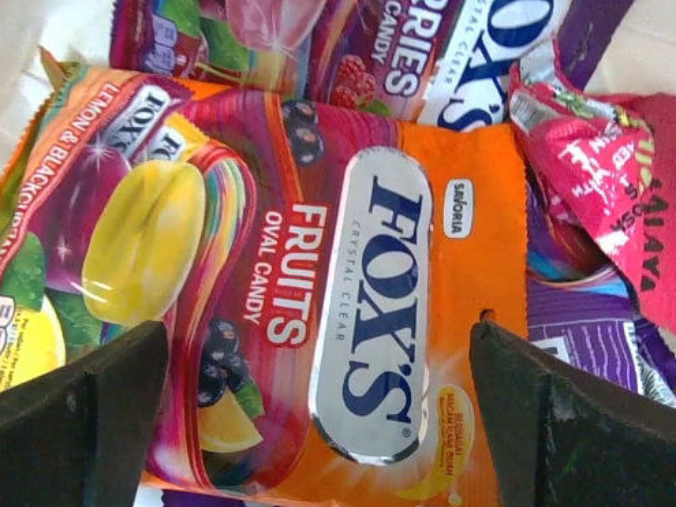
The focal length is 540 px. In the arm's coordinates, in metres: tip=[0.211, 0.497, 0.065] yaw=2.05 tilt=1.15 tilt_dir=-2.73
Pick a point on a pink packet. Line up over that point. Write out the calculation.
Pink packet: at (620, 190)
Going straight down, the gripper lands at: (311, 334)
Error right in the picture ≈ 0.094 m
Error up in the picture ≈ 0.044 m
Picture right, in the arm's axes = (cos(yaw), sin(yaw)) = (cos(2.05), sin(2.05)) = (-0.461, 0.887)
Picture up, in the arm's axes = (-sin(yaw), cos(yaw)) = (-0.887, -0.461)
Move = error right × picture right + error up × picture up = 0.094 × (-0.461, 0.887) + 0.044 × (-0.887, -0.461) = (-0.082, 0.063) m
New position = tip + move = (0.211, 0.497) + (-0.082, 0.063) = (0.129, 0.560) m
Distance to move = √((-0.082)² + 0.063²) = 0.103 m
Already lined up (within 0.02 m)? 0.103 ≥ 0.02, so no
